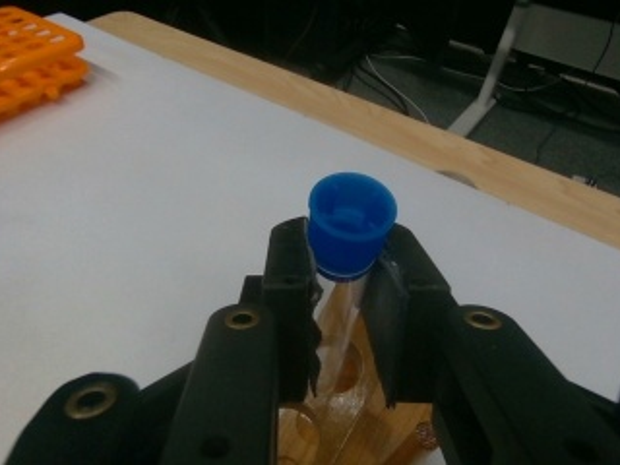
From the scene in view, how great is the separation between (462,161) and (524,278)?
15.5 cm

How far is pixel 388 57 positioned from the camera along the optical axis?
1899 mm

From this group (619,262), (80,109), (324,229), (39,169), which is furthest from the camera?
(80,109)

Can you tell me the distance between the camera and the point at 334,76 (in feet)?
5.537

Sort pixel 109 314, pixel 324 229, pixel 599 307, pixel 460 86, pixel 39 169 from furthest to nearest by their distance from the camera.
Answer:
pixel 460 86
pixel 39 169
pixel 599 307
pixel 109 314
pixel 324 229

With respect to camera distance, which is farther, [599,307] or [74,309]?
[599,307]

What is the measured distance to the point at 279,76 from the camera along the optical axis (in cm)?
50.3

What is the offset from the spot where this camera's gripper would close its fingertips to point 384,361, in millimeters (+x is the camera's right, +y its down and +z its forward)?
(10, 19, -28)

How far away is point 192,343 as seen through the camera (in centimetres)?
24.2

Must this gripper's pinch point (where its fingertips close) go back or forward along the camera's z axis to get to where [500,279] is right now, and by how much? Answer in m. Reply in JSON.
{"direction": "forward", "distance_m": 0.177}

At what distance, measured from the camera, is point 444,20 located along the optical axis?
1510 millimetres

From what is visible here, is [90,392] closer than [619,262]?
Yes

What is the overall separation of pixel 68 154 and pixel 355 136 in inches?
10.44

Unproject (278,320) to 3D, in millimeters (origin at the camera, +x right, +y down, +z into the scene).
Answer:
(-6, 16, 77)

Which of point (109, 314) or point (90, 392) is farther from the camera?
point (109, 314)

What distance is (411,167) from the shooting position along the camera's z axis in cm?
36.7

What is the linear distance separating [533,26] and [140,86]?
1.431 meters

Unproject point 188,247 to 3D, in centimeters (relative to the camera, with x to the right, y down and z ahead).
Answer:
(-8.4, 1.0, 29.1)

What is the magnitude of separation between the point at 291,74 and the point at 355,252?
470 millimetres

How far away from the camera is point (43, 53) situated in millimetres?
375

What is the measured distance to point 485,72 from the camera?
1.825 meters

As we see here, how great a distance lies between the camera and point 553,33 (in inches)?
54.29

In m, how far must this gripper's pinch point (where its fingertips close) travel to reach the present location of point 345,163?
0.262

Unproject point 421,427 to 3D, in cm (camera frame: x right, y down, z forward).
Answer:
(3.9, 6.8, 14.7)

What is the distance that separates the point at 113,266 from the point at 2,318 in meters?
0.068

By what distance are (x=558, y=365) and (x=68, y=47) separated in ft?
1.551

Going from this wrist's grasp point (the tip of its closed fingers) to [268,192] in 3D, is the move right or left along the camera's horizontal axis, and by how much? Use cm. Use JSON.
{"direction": "left", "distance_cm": 3.8}
